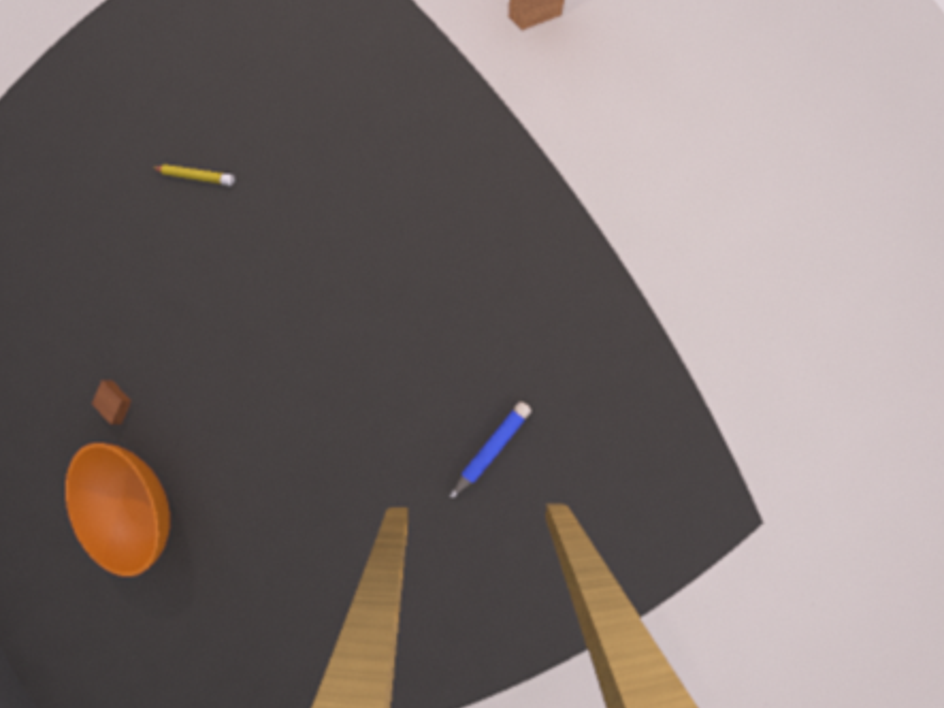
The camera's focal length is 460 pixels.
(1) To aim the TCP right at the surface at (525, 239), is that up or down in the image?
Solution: up
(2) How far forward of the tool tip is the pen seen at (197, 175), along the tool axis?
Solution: 12.3 in
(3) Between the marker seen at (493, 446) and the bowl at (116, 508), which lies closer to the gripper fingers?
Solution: the marker
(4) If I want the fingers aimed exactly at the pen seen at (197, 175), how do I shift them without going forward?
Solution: 9.8 in left, then 5.1 in up
